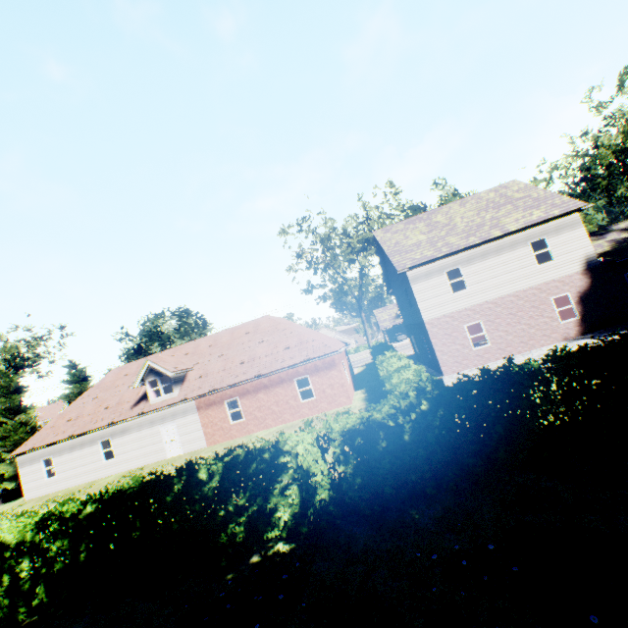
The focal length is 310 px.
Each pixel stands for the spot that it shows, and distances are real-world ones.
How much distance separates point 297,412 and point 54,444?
18.0 metres

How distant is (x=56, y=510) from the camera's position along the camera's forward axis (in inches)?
296

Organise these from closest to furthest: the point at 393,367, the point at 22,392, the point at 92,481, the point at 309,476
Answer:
the point at 309,476 < the point at 393,367 < the point at 92,481 < the point at 22,392

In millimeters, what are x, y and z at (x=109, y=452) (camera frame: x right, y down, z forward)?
(-20005, 13577, 30703)

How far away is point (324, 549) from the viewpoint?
661 cm

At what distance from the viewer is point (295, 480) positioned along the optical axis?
24.0ft

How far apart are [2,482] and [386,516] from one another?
31.7m

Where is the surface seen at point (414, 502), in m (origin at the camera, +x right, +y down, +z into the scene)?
(2.30, 4.32, 7.19)

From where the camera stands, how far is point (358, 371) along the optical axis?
35.4 meters

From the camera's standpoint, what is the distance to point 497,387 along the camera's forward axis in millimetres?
6762

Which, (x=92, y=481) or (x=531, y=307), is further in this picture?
(x=92, y=481)

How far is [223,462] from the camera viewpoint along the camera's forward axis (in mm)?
7219

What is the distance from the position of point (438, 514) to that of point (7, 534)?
33.1 feet

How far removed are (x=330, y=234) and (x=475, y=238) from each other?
48.0ft

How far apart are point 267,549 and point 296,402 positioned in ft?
43.0

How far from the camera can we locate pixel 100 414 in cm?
2334

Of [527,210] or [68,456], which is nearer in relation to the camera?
[527,210]

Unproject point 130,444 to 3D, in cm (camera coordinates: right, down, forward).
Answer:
(-1283, 912, 2202)

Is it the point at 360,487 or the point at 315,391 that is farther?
the point at 315,391

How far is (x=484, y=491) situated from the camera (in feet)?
22.3

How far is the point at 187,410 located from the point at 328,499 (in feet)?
55.9

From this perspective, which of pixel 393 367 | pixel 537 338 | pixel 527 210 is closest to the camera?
pixel 393 367

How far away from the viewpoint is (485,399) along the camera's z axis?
22.7ft
